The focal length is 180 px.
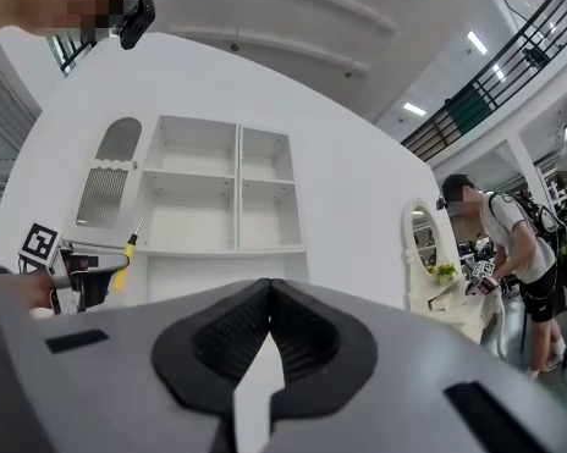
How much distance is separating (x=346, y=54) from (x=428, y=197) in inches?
189.58

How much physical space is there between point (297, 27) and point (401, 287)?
553.2 centimetres

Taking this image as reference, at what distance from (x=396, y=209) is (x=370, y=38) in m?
5.18

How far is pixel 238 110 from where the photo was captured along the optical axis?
1115 mm

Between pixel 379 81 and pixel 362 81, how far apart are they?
514 millimetres

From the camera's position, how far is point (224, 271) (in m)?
0.90

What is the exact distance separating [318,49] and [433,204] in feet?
16.06

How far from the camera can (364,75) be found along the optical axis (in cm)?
403.7

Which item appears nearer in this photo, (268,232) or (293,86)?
(268,232)

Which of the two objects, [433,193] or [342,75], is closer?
[433,193]

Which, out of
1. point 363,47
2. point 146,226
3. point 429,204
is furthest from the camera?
point 363,47

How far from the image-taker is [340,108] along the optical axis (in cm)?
154.2

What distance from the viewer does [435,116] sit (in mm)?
2914

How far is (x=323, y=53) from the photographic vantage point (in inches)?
140.11

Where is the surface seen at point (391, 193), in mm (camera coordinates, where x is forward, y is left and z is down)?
(1417, -908, -249)

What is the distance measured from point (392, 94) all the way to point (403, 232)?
4.66 metres

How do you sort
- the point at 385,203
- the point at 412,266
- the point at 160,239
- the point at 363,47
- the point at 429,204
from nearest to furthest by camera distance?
1. the point at 160,239
2. the point at 412,266
3. the point at 385,203
4. the point at 429,204
5. the point at 363,47

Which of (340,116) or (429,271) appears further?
(340,116)

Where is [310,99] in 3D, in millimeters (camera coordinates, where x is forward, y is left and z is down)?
(1428, -266, -1145)

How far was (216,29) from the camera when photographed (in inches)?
108.12

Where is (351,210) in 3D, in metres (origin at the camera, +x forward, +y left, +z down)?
(1.208, -0.456, -0.098)

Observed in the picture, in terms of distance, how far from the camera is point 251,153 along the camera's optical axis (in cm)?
104.9

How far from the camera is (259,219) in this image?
1010mm
